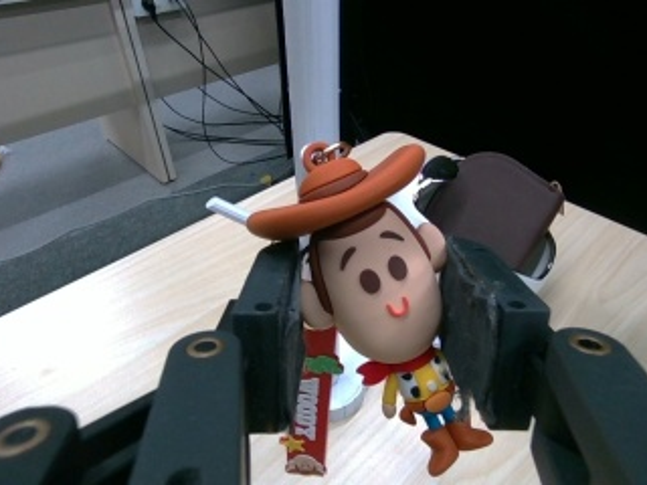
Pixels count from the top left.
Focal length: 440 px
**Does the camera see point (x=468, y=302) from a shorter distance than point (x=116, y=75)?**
Yes

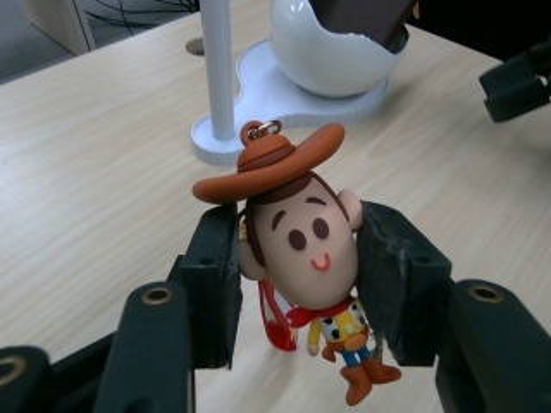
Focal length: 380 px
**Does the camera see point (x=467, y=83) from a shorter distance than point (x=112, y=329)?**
No

